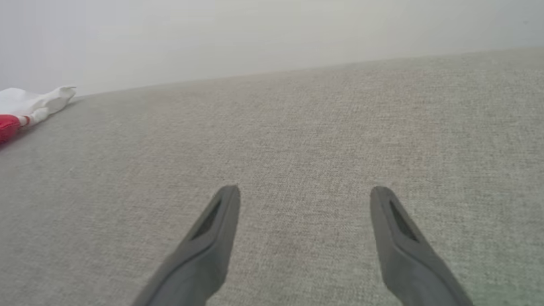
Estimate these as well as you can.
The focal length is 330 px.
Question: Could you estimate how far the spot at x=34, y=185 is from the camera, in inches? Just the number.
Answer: 10.7

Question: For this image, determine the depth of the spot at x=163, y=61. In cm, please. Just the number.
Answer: 60.2

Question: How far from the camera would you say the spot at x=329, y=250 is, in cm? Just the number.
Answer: 13.9

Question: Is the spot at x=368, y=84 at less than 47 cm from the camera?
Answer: yep

